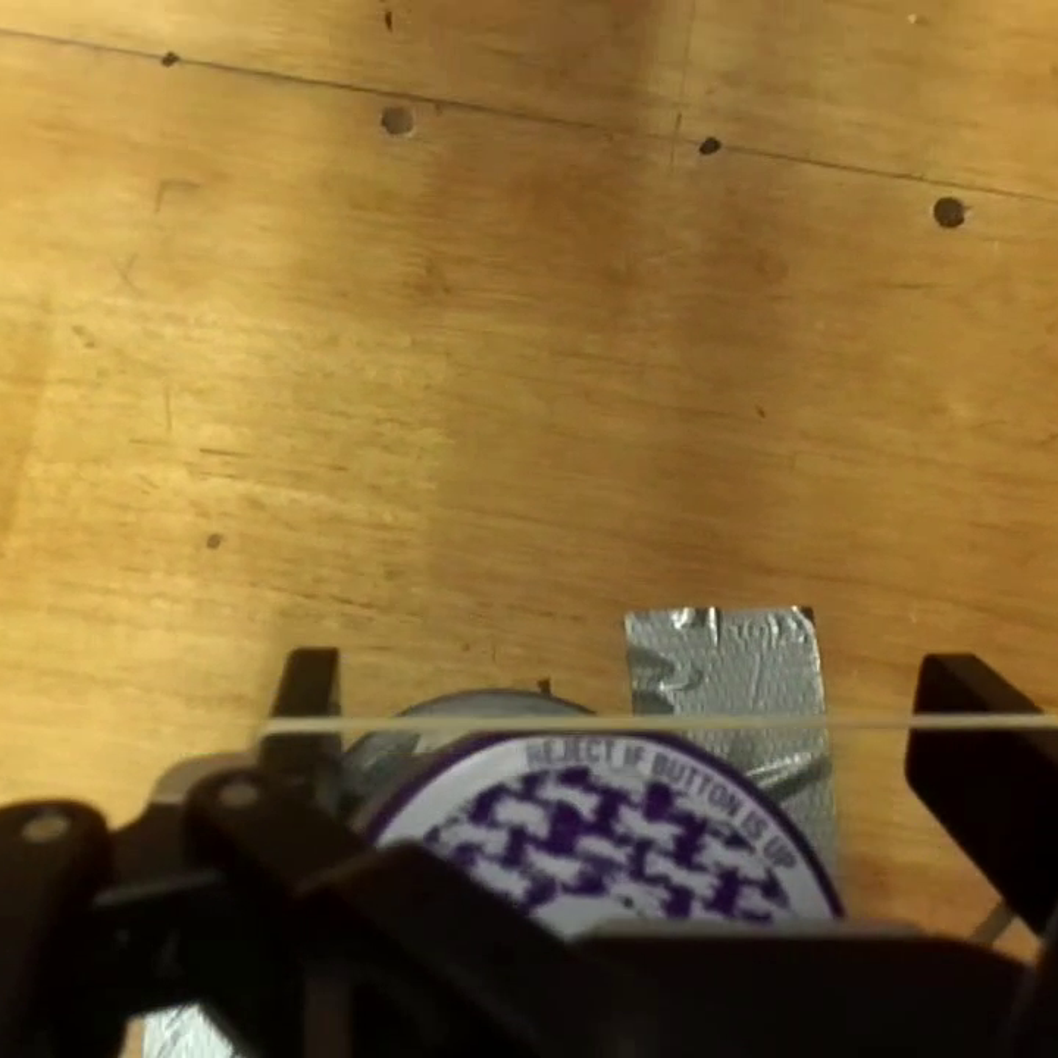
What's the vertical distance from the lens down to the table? 26.8cm
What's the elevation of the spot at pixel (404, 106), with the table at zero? 0.0cm
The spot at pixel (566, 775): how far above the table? 12.3cm
